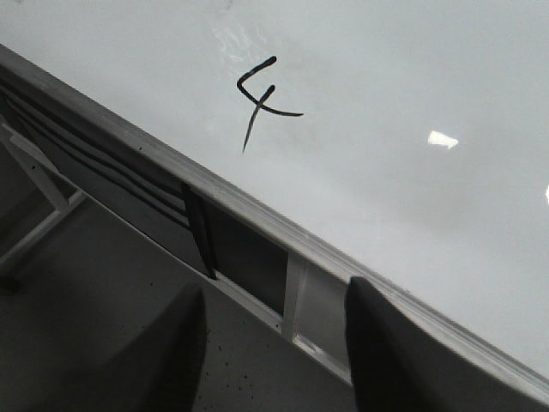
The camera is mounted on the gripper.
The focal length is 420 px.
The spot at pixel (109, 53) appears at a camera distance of 367 mm.
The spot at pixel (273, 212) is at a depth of 326 mm.
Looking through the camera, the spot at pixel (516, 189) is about 250 mm away.
